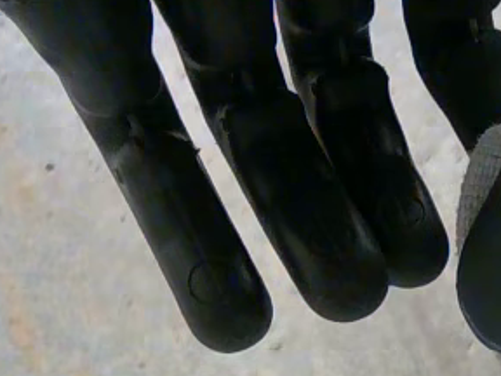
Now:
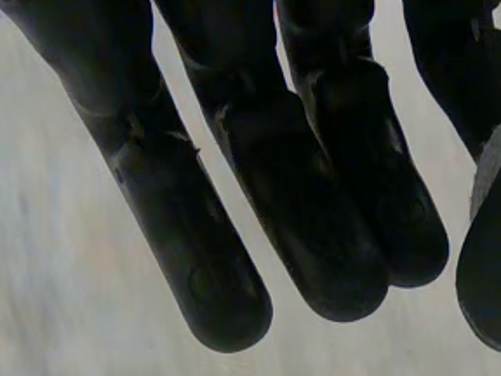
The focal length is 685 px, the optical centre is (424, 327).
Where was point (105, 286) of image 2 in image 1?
out of view
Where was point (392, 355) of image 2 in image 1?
out of view
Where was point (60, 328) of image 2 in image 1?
out of view
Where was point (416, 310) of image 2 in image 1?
out of view
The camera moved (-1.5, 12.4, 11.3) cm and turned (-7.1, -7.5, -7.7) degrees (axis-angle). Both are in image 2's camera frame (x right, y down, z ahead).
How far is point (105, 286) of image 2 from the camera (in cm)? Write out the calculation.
Match in image 1: out of view, so can't triangulate
Depth by eye ≈ 56.1 cm
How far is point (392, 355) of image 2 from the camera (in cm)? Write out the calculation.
Match in image 1: out of view, so can't triangulate
Depth by eye ≈ 58.7 cm
